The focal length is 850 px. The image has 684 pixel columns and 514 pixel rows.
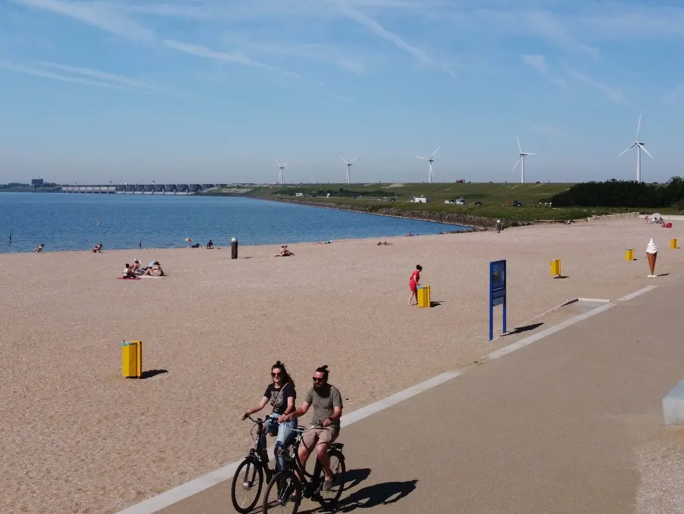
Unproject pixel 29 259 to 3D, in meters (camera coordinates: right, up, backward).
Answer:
(-15.88, -0.12, -42.27)

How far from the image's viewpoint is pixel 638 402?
11.0 meters

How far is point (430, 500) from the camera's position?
24.6ft

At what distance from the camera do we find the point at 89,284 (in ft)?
95.3

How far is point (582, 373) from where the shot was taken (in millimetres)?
12803

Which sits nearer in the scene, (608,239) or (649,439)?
(649,439)

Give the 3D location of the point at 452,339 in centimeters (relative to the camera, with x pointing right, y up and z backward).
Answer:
(218, -162, -1688)

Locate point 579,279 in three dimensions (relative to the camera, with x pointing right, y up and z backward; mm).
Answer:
(7726, -734, -28050)

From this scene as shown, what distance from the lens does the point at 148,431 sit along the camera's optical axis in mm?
10452

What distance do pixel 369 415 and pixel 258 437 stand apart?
363 centimetres

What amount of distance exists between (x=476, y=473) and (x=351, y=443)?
1.68 metres

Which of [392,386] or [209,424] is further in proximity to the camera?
[392,386]

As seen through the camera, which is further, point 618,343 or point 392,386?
point 618,343

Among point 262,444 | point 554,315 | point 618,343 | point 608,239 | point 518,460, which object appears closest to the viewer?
point 262,444

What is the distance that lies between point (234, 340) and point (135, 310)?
6.00 meters

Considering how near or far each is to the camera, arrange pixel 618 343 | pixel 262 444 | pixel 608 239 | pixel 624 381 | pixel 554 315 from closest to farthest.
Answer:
pixel 262 444
pixel 624 381
pixel 618 343
pixel 554 315
pixel 608 239

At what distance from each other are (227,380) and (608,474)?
6804mm

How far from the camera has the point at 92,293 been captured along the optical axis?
26244 millimetres

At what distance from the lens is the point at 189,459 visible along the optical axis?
9220 mm

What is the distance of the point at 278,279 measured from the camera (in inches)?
1188

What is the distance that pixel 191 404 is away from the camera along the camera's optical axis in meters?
11.9

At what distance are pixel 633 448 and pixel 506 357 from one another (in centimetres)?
520

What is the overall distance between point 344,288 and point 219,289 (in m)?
4.01
